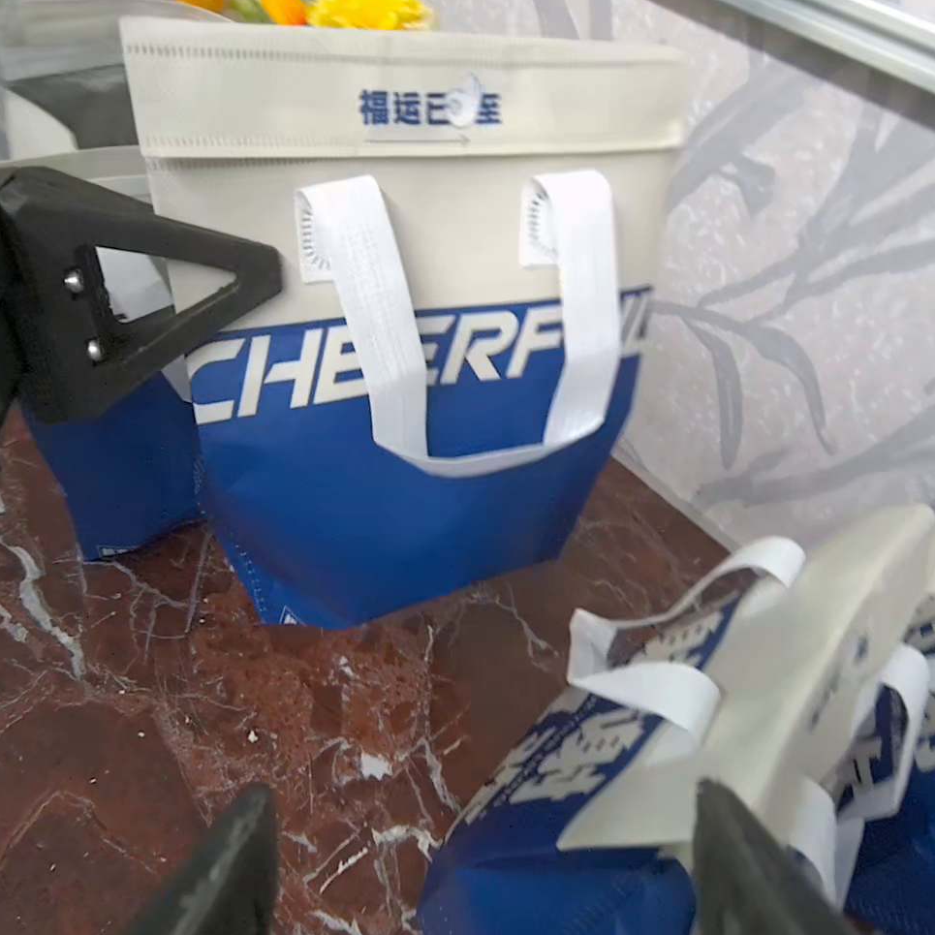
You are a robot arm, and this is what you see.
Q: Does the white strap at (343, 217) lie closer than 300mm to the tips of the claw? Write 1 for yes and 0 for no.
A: 1
